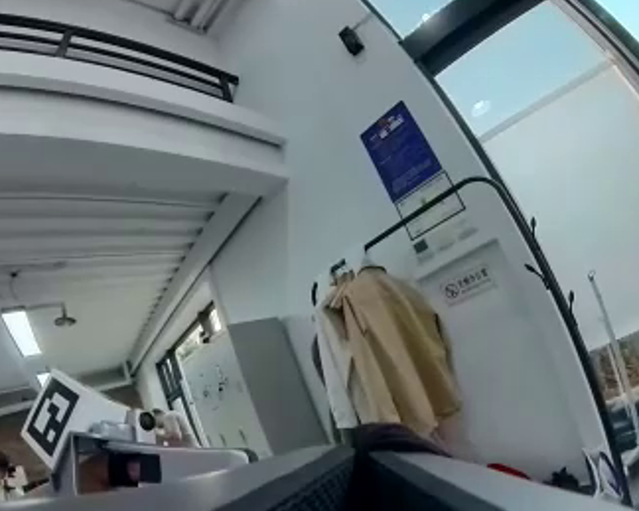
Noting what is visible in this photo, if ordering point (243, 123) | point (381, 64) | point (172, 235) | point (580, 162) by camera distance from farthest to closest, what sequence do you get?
point (172, 235)
point (243, 123)
point (381, 64)
point (580, 162)

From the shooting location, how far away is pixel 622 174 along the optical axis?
38.76 inches

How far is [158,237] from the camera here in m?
2.544

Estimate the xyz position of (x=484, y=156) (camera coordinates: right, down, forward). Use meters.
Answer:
(0.812, -0.527, 1.350)

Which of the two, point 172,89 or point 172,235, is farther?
point 172,235

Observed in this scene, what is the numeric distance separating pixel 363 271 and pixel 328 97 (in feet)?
3.964

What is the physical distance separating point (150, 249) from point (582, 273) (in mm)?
3204

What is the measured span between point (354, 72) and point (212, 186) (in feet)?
3.627

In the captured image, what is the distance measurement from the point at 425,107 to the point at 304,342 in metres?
1.543

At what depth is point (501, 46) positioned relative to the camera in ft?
4.663

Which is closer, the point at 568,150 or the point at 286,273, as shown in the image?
the point at 568,150

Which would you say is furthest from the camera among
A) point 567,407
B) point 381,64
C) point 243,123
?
point 243,123

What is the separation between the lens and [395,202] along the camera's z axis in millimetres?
1470

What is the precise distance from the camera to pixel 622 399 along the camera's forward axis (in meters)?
0.953

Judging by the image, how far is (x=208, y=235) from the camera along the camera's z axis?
268.0cm

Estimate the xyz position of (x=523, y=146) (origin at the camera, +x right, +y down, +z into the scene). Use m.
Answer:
(1.057, -0.620, 1.340)

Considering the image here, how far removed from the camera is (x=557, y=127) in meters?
1.215

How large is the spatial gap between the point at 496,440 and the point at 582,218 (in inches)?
46.51

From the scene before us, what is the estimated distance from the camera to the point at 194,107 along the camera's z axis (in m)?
1.656

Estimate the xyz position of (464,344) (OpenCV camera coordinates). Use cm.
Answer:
(66.8, 40.5, 122.7)

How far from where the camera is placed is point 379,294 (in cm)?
123.4

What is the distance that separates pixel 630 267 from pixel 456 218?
35.38 inches
